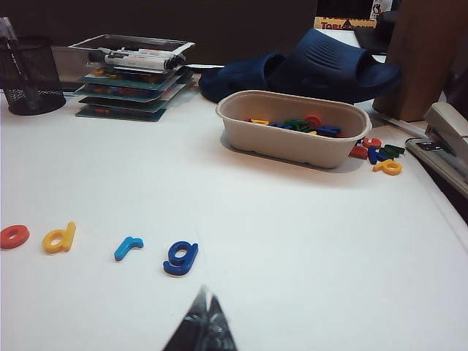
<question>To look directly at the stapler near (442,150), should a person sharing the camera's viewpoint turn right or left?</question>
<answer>Right.</answer>
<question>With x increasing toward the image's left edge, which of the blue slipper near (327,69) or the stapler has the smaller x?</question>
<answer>The stapler.</answer>
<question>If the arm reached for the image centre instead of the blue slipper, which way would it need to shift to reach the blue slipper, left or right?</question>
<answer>Right.</answer>
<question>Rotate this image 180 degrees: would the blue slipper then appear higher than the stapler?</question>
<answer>No.</answer>
